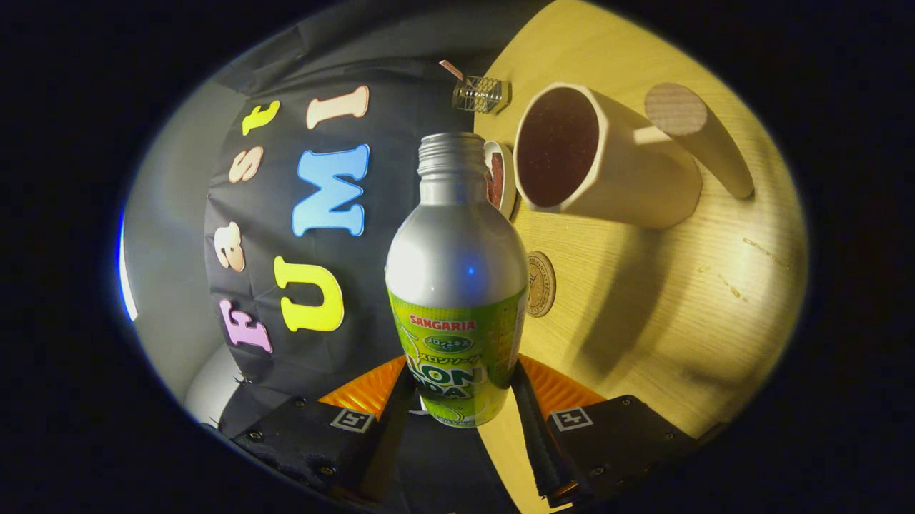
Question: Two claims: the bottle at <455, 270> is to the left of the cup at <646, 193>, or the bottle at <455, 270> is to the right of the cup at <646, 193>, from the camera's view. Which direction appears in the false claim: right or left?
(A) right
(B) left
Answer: (A)

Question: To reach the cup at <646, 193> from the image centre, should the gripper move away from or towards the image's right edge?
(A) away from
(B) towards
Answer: (B)

